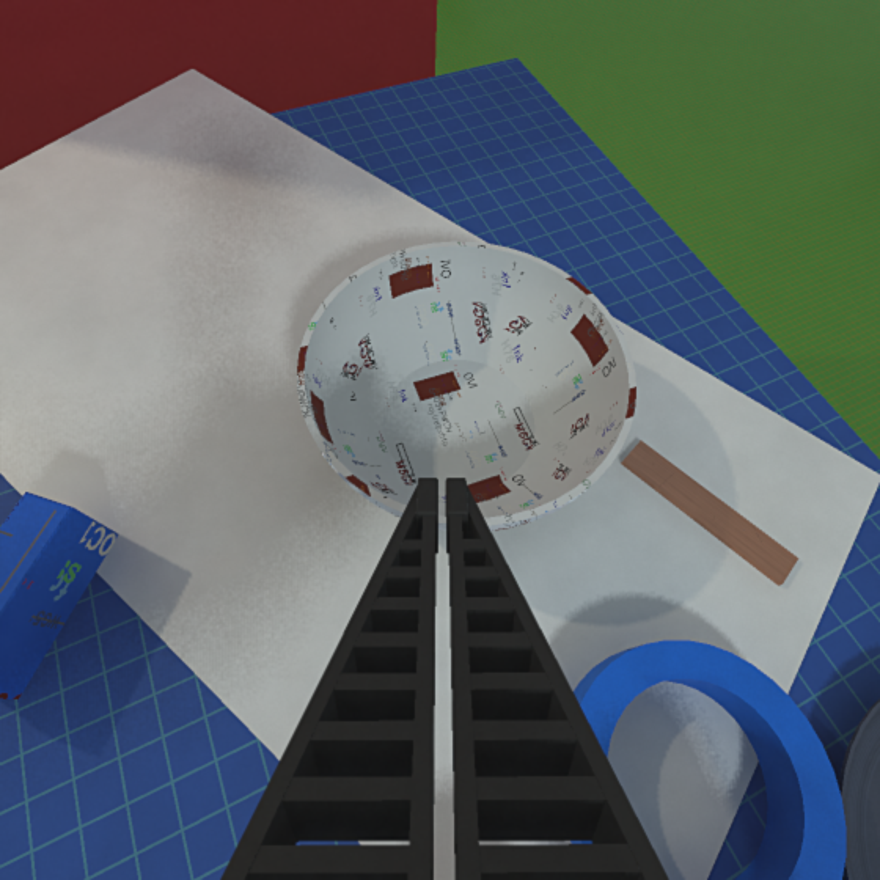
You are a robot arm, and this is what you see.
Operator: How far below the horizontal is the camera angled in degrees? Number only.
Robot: 63
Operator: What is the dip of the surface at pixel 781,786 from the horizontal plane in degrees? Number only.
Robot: 90
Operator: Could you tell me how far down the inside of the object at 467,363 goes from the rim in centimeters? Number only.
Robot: 5.7
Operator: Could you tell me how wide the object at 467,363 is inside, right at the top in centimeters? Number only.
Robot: 15.1
